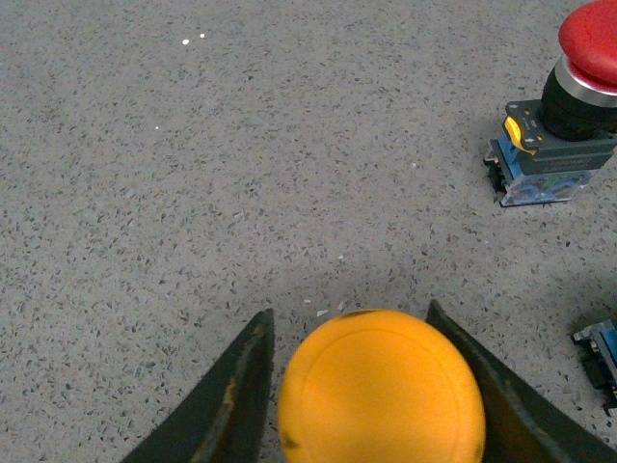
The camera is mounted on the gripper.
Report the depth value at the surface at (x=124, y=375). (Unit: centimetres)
15

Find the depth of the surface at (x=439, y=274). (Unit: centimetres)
16

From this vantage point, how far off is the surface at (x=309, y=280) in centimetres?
16

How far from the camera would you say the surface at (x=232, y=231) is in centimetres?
18

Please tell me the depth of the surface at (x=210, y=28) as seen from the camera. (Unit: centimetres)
26

